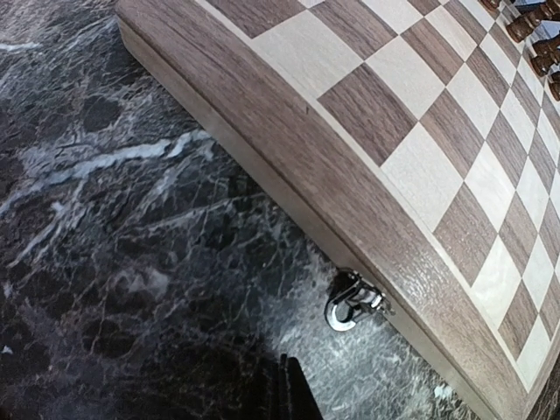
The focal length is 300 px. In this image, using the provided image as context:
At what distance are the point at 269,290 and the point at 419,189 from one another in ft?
0.21

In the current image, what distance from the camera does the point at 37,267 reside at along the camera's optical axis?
3.38 inches

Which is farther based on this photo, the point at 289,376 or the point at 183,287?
the point at 183,287

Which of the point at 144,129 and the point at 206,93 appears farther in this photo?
the point at 144,129

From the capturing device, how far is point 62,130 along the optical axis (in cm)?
9.5

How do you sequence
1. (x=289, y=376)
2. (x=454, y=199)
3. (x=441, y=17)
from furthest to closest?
(x=441, y=17)
(x=454, y=199)
(x=289, y=376)

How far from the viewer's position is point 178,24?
0.08 m

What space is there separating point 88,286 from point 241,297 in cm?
5.5

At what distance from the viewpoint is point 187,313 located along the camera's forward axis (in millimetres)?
97

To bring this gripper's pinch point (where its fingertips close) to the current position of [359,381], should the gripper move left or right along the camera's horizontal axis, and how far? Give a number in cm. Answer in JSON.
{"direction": "right", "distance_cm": 3.3}

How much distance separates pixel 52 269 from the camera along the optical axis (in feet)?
0.29

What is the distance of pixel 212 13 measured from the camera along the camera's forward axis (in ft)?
0.27

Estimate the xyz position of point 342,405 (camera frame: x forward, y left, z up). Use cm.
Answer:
(10.4, -2.9, -8.0)

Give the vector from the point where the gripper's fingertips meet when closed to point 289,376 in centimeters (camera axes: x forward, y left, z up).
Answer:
(-1.5, -0.2, 0.6)

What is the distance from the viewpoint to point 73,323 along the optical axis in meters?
0.09

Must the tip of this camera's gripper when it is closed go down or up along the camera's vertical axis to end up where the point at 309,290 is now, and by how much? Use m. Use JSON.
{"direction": "up", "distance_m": 0.025}

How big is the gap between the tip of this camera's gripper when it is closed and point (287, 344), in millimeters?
12

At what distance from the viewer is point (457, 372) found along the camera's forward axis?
0.09 m

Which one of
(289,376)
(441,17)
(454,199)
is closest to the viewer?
(289,376)

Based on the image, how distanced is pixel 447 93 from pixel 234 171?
3.78 inches

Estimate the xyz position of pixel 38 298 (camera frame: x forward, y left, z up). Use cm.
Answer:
(8.4, 8.6, -3.2)

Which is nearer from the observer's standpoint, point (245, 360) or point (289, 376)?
point (289, 376)

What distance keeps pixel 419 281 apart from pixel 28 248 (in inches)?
5.38

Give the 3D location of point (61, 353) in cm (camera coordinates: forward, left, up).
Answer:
(8.3, 7.8, -5.2)

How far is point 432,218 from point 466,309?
1.42 inches

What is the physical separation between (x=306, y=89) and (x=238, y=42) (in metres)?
0.03

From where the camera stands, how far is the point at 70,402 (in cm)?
8.0
